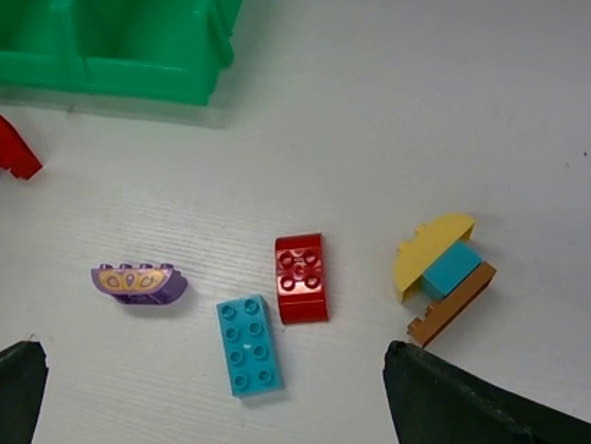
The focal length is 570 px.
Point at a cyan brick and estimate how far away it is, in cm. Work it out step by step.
Location: (250, 346)
Edges: (240, 299), (258, 395)
Apparent size = √((258 - 240)² + (395 - 299)²) = 98 px
True size ≈ 6.5 cm
Distance from the camera = focal length · true size / apparent size = 570 · 6.5 / 98 = 37.8 cm
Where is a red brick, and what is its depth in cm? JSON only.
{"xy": [301, 278], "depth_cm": 37.6}
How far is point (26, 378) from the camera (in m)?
0.138
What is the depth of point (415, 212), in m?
0.387
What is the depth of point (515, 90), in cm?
39.3
